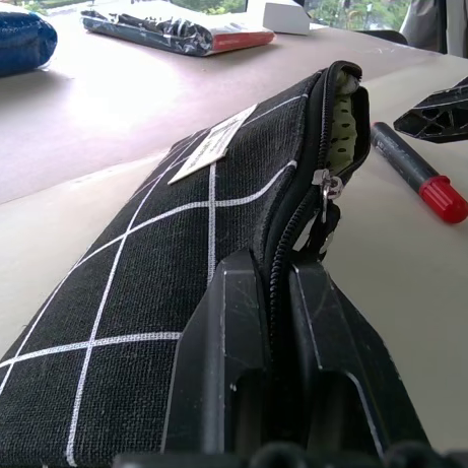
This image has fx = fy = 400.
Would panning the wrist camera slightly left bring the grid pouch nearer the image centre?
Yes.
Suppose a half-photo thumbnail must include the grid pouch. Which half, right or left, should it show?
Left.
